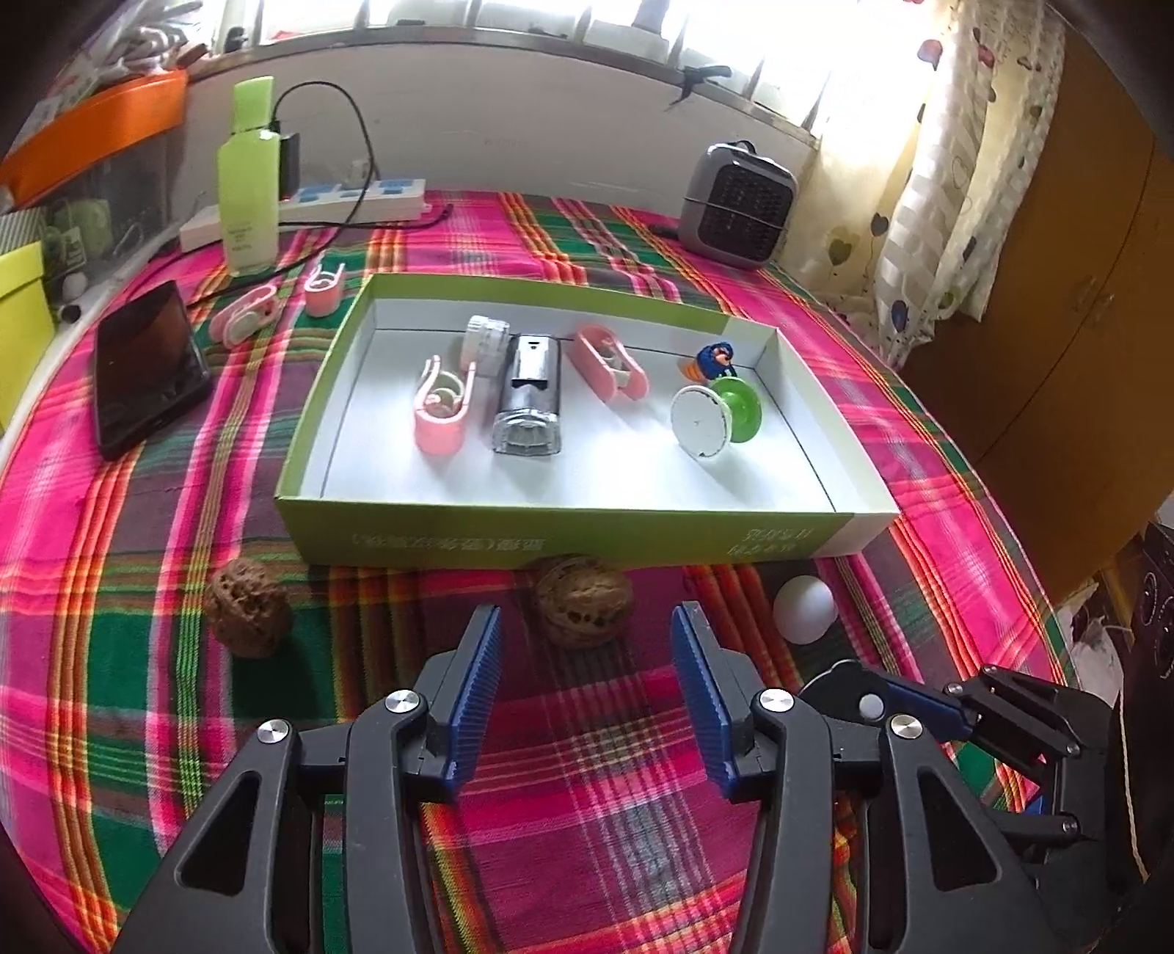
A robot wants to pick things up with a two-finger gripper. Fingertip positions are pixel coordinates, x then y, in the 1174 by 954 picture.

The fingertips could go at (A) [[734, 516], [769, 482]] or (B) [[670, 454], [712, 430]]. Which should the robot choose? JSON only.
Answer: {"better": "B", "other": "misses"}

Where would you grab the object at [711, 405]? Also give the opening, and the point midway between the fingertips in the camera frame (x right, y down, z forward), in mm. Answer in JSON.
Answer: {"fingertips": [[649, 403], [734, 478]], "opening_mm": 55, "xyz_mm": [48, -28, 205]}

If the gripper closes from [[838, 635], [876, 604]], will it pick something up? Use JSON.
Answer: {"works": false, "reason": "misses"}

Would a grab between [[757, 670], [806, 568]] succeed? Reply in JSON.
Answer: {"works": false, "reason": "blocked"}

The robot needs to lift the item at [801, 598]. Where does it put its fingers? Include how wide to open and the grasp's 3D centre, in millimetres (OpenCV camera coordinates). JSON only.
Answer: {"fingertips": [[726, 618], [845, 618]], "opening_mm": 62, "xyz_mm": [80, 47, 159]}

